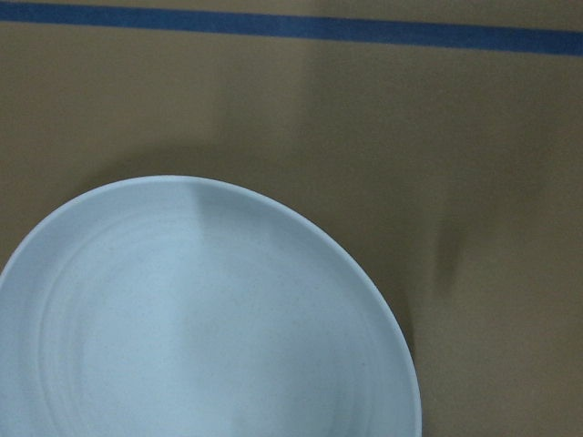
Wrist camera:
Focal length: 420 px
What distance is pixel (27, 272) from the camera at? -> about 218 millimetres
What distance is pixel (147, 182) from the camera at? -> about 197 millimetres
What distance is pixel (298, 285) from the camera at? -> about 211 millimetres
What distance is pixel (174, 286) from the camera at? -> about 226 millimetres
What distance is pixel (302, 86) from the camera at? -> about 205 millimetres
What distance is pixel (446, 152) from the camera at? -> about 198 millimetres
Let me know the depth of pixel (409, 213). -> about 205 millimetres
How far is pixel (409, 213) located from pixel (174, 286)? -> about 128 millimetres
